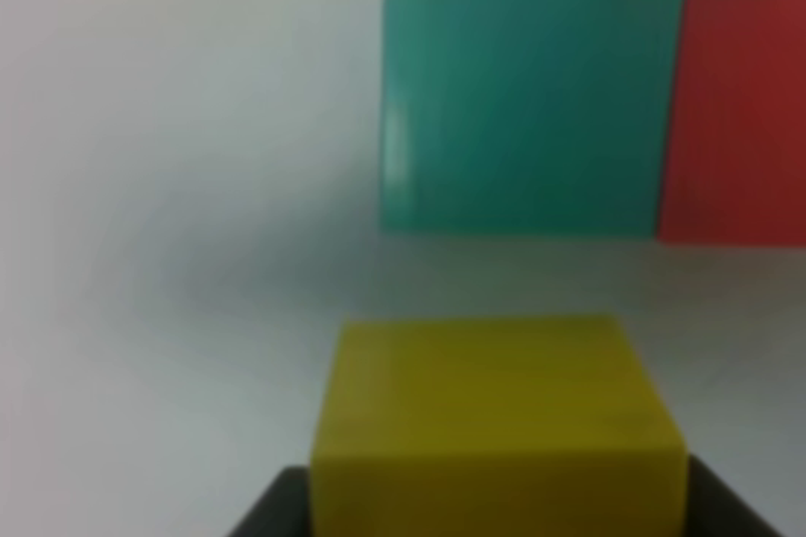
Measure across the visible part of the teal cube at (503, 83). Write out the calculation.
True span ≈ 4.1 cm
Edges: (384, 78), (671, 90)
Span in the image = √((671 − 384)² + (90 − 78)²) = 287 px
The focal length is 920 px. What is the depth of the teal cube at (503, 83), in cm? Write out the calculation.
Depth = focal length × true span ÷ span in the image = 920 × 4.1 ÷ 287 = 13.1 cm
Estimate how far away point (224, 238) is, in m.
0.175
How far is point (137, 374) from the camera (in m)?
0.181
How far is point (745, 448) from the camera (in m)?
0.184
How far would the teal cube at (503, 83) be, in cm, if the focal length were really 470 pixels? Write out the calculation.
Depth = focal length × true span ÷ span in the image = 470 × 4.1 ÷ 287 = 6.7 cm
